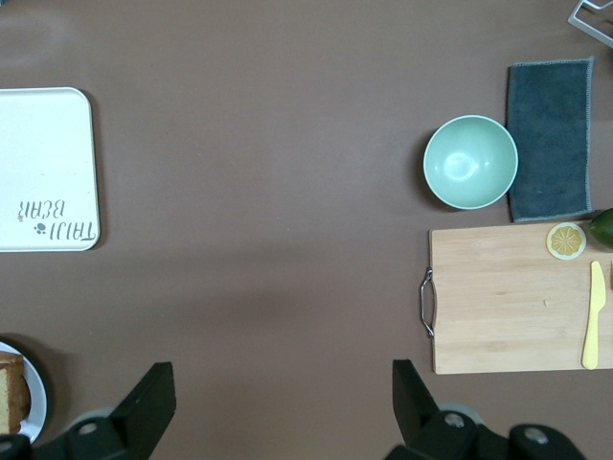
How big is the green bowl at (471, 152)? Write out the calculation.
Physical size ≈ 13.0 cm
Opposite edges: (423, 161), (517, 161)
Apparent size = 517 − 423 = 94 px
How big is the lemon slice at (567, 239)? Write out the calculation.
Physical size ≈ 5.9 cm
Opposite edges: (552, 255), (579, 227)
Apparent size = √((579 − 552)² + (255 − 227)²) = 39 px
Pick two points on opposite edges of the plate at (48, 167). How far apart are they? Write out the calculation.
Physical size ≈ 26.9 cm
Opposite edges: (49, 88), (49, 250)
Apparent size = 250 − 88 = 162 px
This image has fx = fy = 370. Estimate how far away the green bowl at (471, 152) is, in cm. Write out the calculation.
Distance from the camera = focal length × physical size ÷ apparent size = 370 × 13.0 ÷ 94 = 51.2 cm
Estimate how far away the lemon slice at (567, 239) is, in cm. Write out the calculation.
Distance from the camera = focal length × physical size ÷ apparent size = 370 × 5.9 ÷ 39 = 56.0 cm
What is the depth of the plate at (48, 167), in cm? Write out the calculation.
Distance from the camera = focal length × physical size ÷ apparent size = 370 × 26.9 ÷ 162 = 61.4 cm
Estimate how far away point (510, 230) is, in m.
0.572
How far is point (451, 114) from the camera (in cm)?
57.4
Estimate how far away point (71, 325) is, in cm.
63.8
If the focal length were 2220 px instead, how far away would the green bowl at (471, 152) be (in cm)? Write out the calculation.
Distance from the camera = focal length × physical size ÷ apparent size = 2220 × 13.0 ÷ 94 = 307.0 cm
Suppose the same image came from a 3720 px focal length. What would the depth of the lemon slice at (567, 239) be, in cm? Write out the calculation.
Distance from the camera = focal length × physical size ÷ apparent size = 3720 × 5.9 ÷ 39 = 562.8 cm
